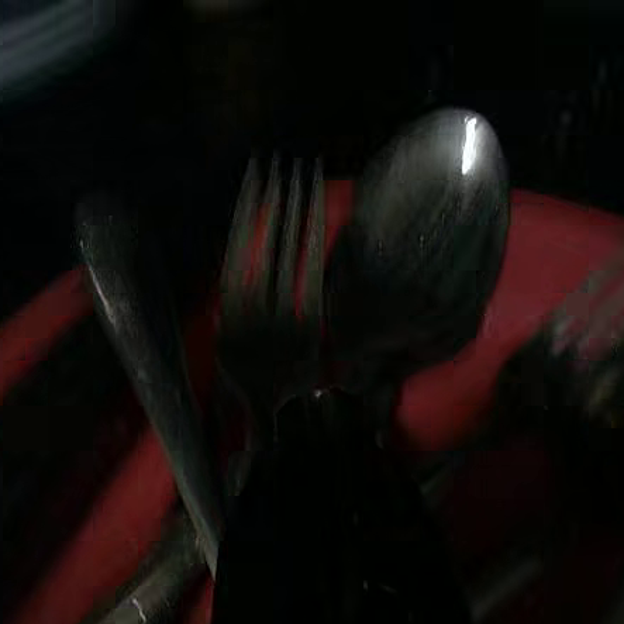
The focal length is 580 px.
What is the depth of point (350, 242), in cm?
12.3
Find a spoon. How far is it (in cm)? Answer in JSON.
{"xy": [134, 303], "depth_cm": 10.5}
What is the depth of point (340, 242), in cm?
12.4
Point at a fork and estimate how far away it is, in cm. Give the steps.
Pixel: (271, 288)
Endpoints: (221, 304), (322, 310)
Size in the image = √((322 − 221)² + (310 − 304)²) = 101 px
Actual size ≈ 2.1 cm
Distance from the camera = focal length × actual size / size in the image = 580 × 2.1 / 101 = 12.1 cm
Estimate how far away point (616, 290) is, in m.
0.115
